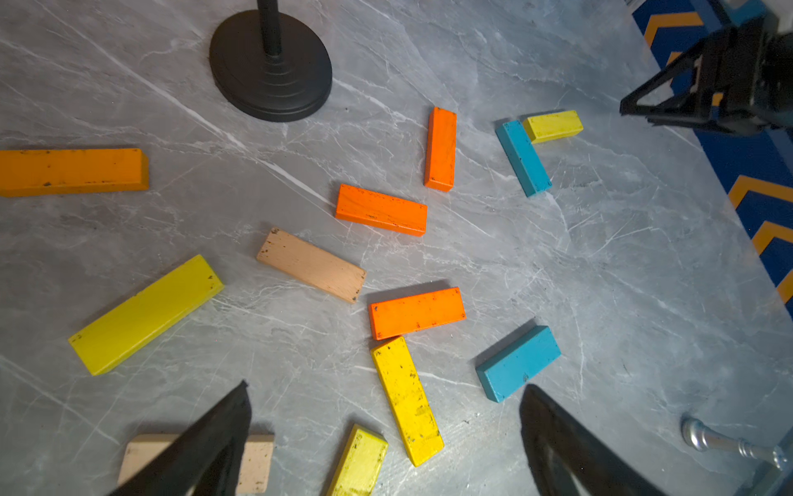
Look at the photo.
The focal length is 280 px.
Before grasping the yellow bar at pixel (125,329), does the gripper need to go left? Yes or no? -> yes
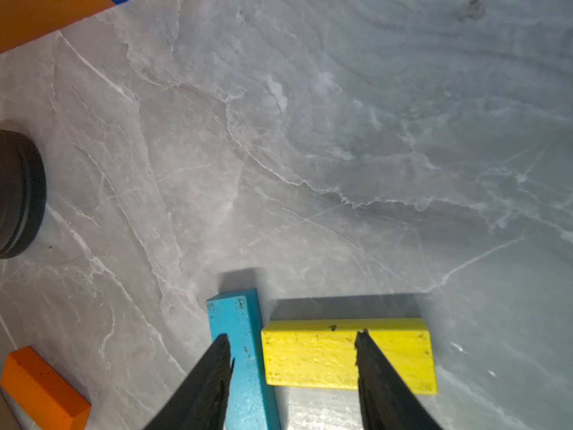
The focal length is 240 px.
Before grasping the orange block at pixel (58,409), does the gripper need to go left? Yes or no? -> yes
